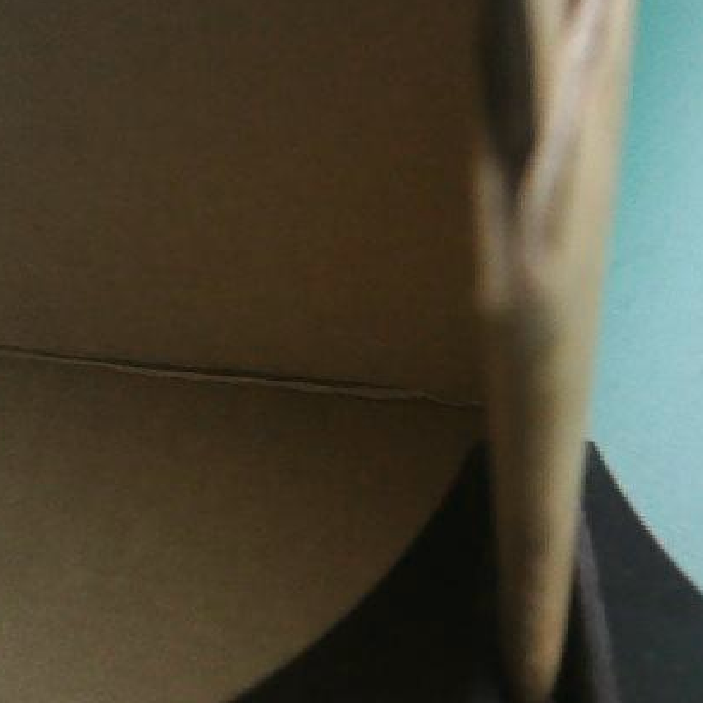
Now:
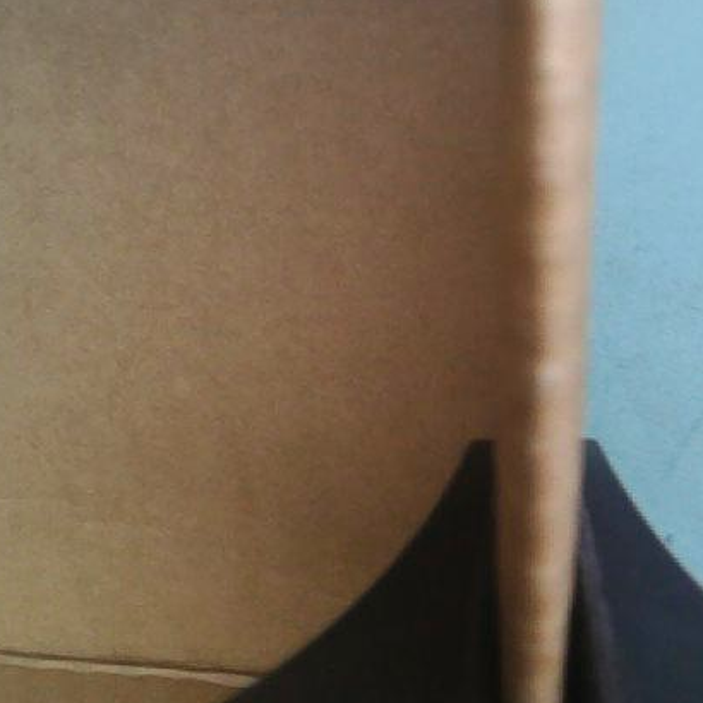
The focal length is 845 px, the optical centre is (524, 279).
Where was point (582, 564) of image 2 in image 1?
on the gripper
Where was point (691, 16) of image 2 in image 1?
out of view
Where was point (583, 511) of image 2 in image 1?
on the gripper
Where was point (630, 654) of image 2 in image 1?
on the gripper
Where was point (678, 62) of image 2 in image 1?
out of view
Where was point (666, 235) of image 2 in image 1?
out of view
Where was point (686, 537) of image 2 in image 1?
out of view
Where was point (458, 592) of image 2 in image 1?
on the gripper
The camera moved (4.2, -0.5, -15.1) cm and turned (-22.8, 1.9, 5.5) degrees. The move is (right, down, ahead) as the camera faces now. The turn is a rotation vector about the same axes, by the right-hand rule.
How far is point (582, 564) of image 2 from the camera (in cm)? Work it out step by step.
Same point in image 1: it moves with the camera, so can't triangulate
Depth by eye ≈ 8.7 cm
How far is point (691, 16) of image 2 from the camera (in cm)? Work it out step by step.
Same point in image 1: out of view, so can't triangulate
Depth by eye ≈ 39.4 cm
